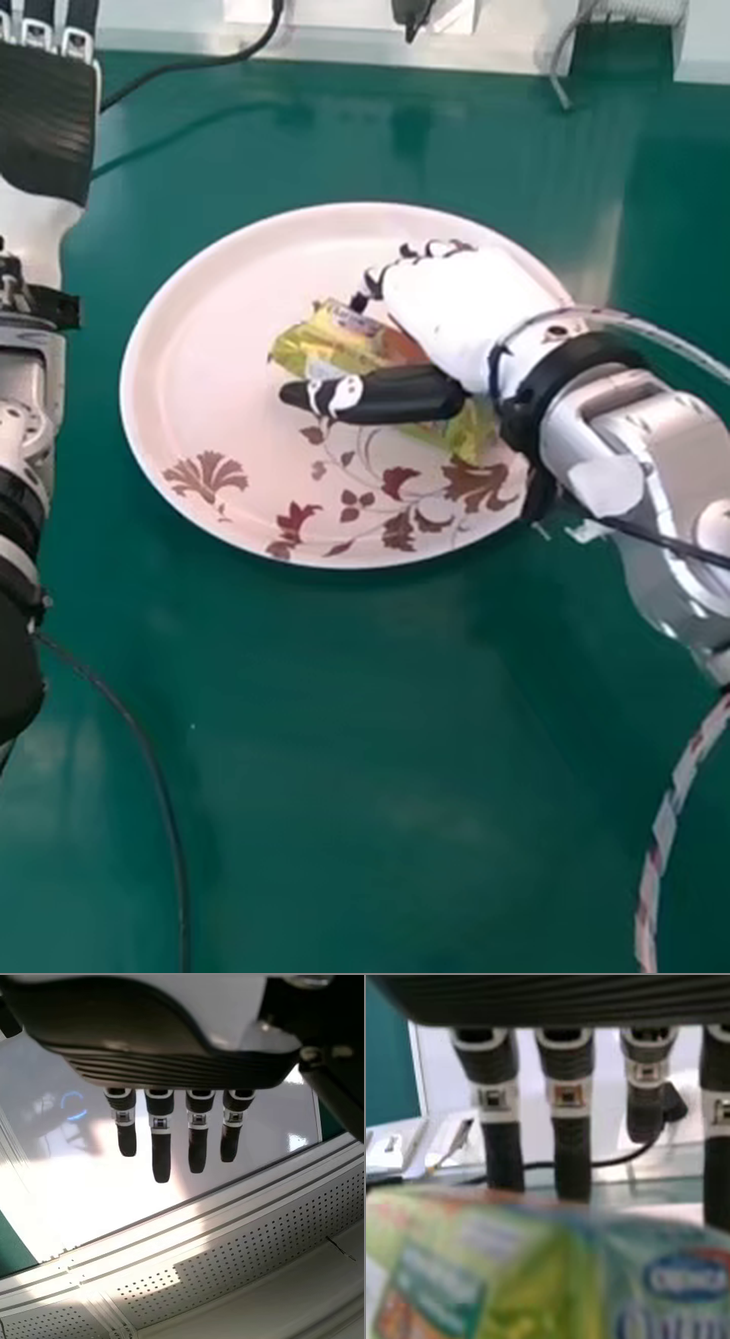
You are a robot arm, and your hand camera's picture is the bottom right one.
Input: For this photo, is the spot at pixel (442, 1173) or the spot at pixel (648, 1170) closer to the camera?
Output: the spot at pixel (648, 1170)
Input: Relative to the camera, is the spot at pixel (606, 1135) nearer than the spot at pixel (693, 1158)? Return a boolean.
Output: false
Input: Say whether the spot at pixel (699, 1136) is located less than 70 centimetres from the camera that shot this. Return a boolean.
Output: true
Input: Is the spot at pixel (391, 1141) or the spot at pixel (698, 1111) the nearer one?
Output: the spot at pixel (698, 1111)
